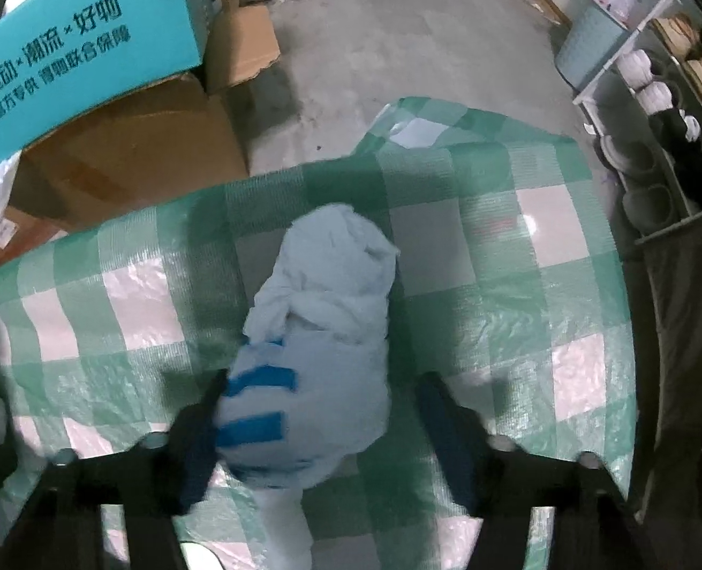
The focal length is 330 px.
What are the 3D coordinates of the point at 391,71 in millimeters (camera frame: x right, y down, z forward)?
(93, -448, 587)

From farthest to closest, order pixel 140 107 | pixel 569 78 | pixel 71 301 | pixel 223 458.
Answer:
1. pixel 569 78
2. pixel 140 107
3. pixel 71 301
4. pixel 223 458

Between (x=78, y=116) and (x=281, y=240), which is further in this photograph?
(x=78, y=116)

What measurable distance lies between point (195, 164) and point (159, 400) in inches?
14.60

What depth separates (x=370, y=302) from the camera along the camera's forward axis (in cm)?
10.2

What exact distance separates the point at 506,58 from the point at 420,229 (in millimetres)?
863

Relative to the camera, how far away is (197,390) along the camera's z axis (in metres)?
0.118

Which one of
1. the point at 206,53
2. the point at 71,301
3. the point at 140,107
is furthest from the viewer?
the point at 206,53

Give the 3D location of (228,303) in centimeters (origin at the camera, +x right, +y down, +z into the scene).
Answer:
(-4.6, 0.7, 11.8)

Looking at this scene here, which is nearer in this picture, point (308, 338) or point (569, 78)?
point (308, 338)

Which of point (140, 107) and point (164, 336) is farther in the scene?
point (140, 107)

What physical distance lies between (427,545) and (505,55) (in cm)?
96.6

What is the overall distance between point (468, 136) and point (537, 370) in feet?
0.439

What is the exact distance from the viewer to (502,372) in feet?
0.399

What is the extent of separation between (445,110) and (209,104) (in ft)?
0.830

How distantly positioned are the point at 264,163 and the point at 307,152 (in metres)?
0.077

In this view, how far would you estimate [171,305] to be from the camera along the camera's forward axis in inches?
4.52

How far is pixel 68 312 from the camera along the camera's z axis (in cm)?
10.7

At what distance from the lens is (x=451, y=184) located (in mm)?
123

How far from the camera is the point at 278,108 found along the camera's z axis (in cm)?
54.6

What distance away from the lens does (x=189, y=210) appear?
0.367 ft

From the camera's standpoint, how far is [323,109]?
0.553 metres

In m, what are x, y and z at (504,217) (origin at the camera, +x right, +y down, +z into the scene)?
(0.063, -0.028, 0.124)
